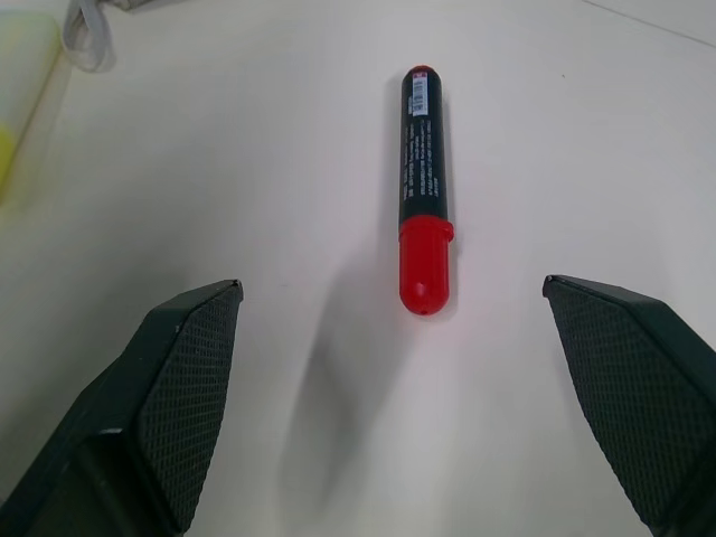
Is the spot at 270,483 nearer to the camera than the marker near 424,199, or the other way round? The spot at 270,483.
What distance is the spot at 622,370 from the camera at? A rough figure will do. 7 centimetres.
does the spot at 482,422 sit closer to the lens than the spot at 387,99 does Yes.
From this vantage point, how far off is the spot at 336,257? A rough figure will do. 14 centimetres.
